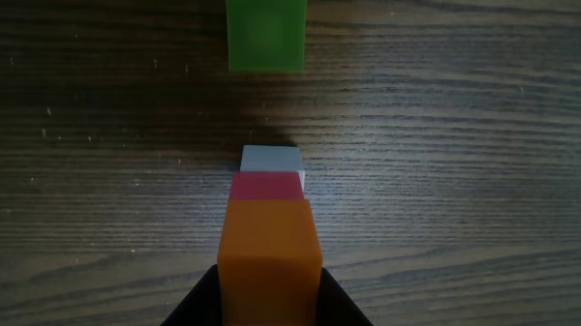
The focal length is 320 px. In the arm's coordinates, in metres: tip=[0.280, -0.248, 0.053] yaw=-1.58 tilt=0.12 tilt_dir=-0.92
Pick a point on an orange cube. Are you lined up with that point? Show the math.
Orange cube: pixel (269, 251)
Where the gripper would land: (265, 286)
Gap right in the picture ≈ 0.002 m
Gap up in the picture ≈ 0.020 m
Picture right, in the arm's axes = (cos(yaw), sin(yaw)) = (cos(-1.58), sin(-1.58)) = (-0.009, -1.000)
Picture up, in the arm's axes = (-sin(yaw), cos(yaw)) = (1.000, -0.009)
Move = gap right × picture right + gap up × picture up = 0.002 × (-0.009, -1.000) + 0.020 × (1.000, -0.009) = (0.020, -0.002) m
New position = tip + move = (0.280, -0.248) + (0.020, -0.002) = (0.300, -0.250) m
Distance to move = √(0.020² + (-0.002)²) = 0.02010 m
Lined up (within 0.02 m)? 0.02010 ≥ 0.02, so no
